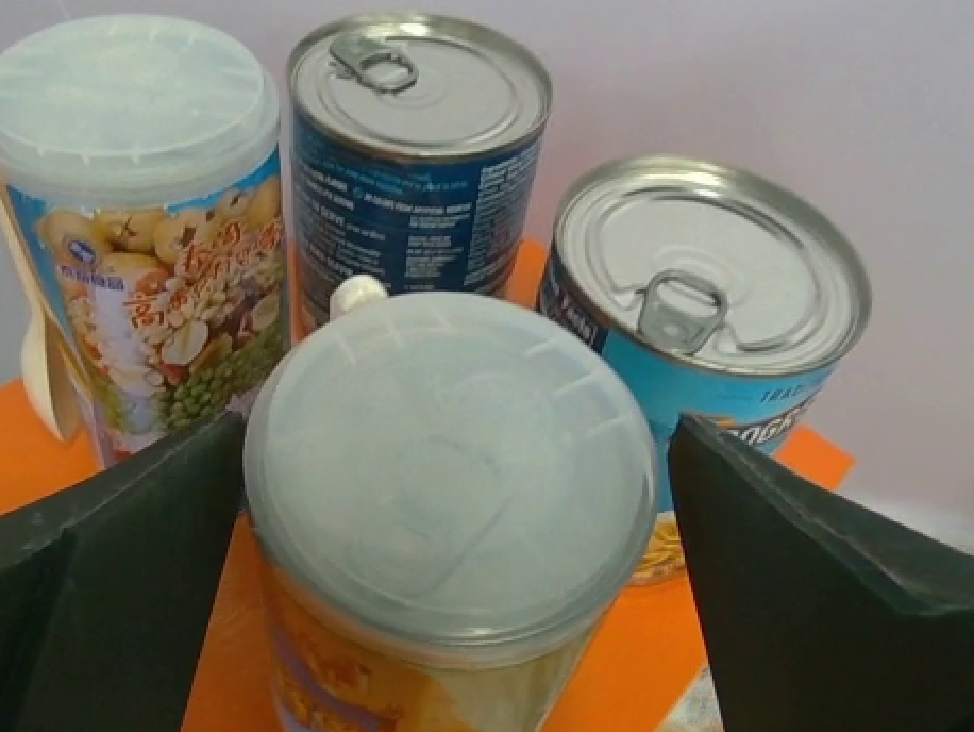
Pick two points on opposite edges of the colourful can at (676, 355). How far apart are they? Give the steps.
Physical size ≈ 7.9 cm
Endpoints: (551, 255), (783, 441)
Size in the image = √((783 - 551)² + (441 - 255)²) = 297 px
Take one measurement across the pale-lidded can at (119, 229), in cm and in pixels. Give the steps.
Physical size ≈ 6.0 cm
Endpoints: (33, 263), (279, 168)
Size in the image = √((279 - 33)² + (263 - 168)²) = 264 px
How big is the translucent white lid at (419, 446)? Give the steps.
Physical size ≈ 6.3 cm
Endpoints: (294, 353), (614, 593)
Size in the image = √((614 - 294)² + (593 - 353)²) = 400 px
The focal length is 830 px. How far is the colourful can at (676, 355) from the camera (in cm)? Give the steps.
Distance = focal length · physical size / size in the image = 830 · 7.9 / 297 = 22.1 cm
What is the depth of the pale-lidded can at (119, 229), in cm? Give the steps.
Distance = focal length · physical size / size in the image = 830 · 6.0 / 264 = 18.9 cm
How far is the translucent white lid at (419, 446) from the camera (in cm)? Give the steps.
Distance = focal length · physical size / size in the image = 830 · 6.3 / 400 = 13.1 cm
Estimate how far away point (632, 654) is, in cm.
25.7
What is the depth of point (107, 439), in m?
0.235
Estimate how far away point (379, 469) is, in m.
0.124
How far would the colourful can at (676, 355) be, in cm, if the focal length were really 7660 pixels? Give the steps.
Distance = focal length · physical size / size in the image = 7660 · 7.9 / 297 = 203.8 cm
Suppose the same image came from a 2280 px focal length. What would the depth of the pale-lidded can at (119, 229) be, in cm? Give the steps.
Distance = focal length · physical size / size in the image = 2280 · 6.0 / 264 = 51.8 cm
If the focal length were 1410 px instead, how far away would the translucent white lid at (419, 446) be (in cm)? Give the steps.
Distance = focal length · physical size / size in the image = 1410 · 6.3 / 400 = 22.2 cm
